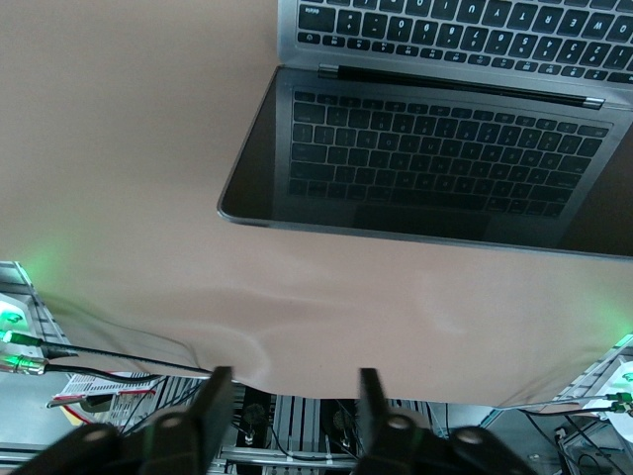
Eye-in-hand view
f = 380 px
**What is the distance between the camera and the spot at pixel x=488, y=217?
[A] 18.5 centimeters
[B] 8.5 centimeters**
A

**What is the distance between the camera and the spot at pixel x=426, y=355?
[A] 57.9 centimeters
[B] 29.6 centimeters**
A

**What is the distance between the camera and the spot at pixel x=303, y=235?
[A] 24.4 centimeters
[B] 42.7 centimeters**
B

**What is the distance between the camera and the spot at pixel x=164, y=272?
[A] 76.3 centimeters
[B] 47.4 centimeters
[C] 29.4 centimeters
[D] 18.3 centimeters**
B

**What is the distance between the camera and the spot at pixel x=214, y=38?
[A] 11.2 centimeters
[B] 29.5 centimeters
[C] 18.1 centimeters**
B

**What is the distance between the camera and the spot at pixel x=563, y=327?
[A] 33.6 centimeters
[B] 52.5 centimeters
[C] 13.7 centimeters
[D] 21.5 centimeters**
B

